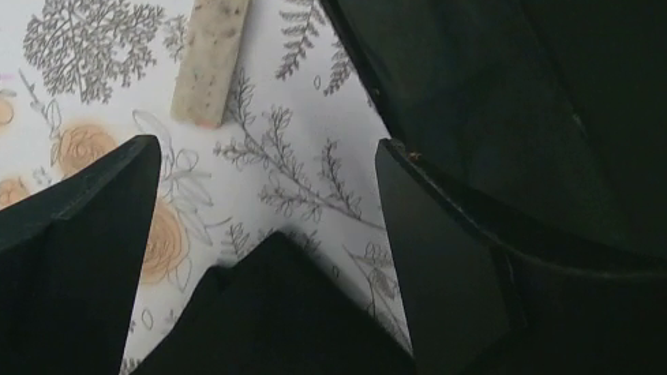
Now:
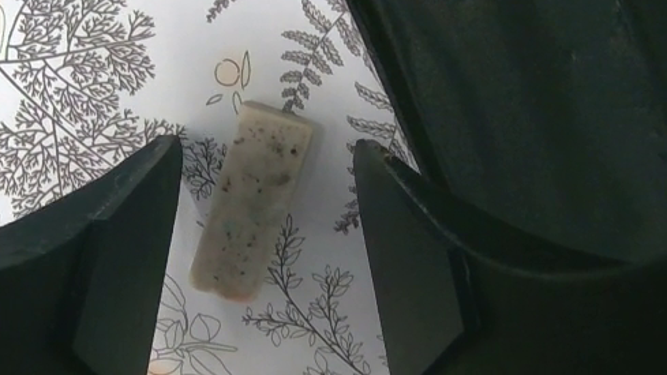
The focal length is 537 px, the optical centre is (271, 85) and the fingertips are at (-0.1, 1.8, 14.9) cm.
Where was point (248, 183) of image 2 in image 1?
[207, 37]
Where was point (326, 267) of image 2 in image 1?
[272, 106]
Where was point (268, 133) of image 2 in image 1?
[218, 0]
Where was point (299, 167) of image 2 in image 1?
[242, 23]
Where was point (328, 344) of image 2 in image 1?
[278, 166]
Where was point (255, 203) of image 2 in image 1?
[213, 52]
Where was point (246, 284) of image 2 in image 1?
[210, 113]
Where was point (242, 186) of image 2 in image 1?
[202, 40]
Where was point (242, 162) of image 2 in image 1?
[201, 23]
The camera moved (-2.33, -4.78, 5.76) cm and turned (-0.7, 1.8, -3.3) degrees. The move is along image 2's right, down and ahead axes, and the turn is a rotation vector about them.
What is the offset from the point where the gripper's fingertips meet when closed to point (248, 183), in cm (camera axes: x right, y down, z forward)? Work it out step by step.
Match in image 1: (207, 37)
Lens distortion: small
With the camera's turn undone = (207, 37) rotated by (0.7, -1.8, 3.3) degrees = (193, 26)
Disparity in y = 26 - 183 = -157 px
Pixels from centre = 26 - 85 = -59 px
Depth = (focal length * move down - pixels from centre * move ahead) / disparity = (537 * (-4.78) - (-59) * 5.76) / (-157) = (-2566.86 - (-339.84)) / (-157) = -2227.02 / (-157) = 14.2 cm
Right of the camera = (x - centre x) * depth / focal length = (248 - 271) * 14.2 / 537 = -0.6 cm
Down from the camera = (y - centre y) * depth / focal length = (183 - 85) * 14.2 / 537 = 2.6 cm
From the fingertips = (right, down, depth) - fingertips = (-0.6, 2.6, 14.2) - (-0.1, 1.8, 14.9) = (-0.5, 0.8, -0.7) cm
Between the fingers? yes
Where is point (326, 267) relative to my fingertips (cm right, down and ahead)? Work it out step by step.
Match in image 1: (272, 106)
Lens distortion: small
With the camera's turn undone = (272, 106) rotated by (0.7, -1.8, 3.3) degrees = (254, 99)
Disparity in y = 99 - 267 = -168 px
Pixels from centre = 99 - 85 = 14 px
Depth = (focal length * move down - pixels from centre * move ahead) / disparity = (537 * (-4.78) - 14 * 5.76) / (-168) = (-2566.86 - 80.64) / (-168) = -2647.5 / (-168) = 15.8 cm
Right of the camera = (x - centre x) * depth / focal length = (326 - 271) * 15.8 / 537 = 1.6 cm
Down from the camera = (y - centre y) * depth / focal length = (267 - 85) * 15.8 / 537 = 5.4 cm
From the fingertips = (right, down, depth) - fingertips = (1.6, 5.4, 15.8) - (-0.1, 1.8, 14.9) = (1.7, 3.6, 0.9) cm
Between the fingers? no
